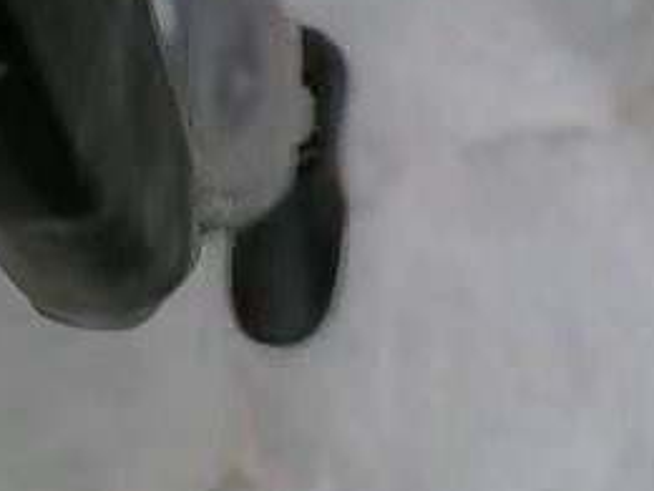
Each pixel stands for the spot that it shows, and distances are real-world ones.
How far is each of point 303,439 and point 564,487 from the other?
16.9 centimetres

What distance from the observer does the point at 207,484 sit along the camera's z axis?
628 millimetres

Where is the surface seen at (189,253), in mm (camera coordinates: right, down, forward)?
(-14, 1, 102)

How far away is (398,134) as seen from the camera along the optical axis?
0.630 metres

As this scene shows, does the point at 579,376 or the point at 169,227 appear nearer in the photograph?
the point at 169,227

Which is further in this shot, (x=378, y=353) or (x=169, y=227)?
(x=378, y=353)

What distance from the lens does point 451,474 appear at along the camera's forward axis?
618 millimetres

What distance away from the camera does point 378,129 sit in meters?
0.630

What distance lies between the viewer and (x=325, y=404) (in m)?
0.625

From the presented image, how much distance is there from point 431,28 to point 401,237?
0.134 m

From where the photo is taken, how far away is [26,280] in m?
0.087

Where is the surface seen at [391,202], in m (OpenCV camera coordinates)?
(0.041, -0.026, 0.628)

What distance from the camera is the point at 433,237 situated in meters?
0.625

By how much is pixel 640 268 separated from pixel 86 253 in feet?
1.896

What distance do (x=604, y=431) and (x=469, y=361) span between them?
0.099m

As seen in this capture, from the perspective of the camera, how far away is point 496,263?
2.041 feet

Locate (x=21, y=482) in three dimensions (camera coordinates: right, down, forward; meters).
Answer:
(-0.191, 0.150, 0.636)

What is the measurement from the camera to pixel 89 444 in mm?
635

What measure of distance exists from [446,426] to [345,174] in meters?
0.172

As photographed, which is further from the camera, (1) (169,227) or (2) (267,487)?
(2) (267,487)

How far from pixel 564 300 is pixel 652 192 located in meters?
0.090
